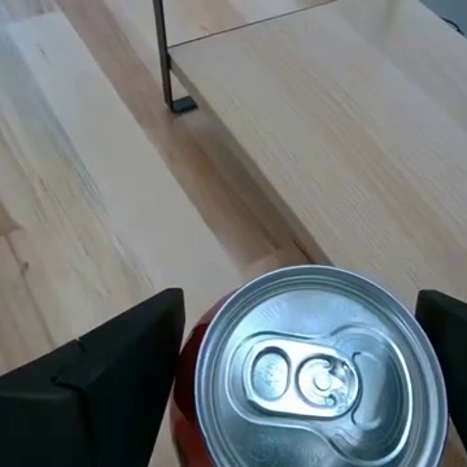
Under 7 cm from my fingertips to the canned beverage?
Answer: Yes
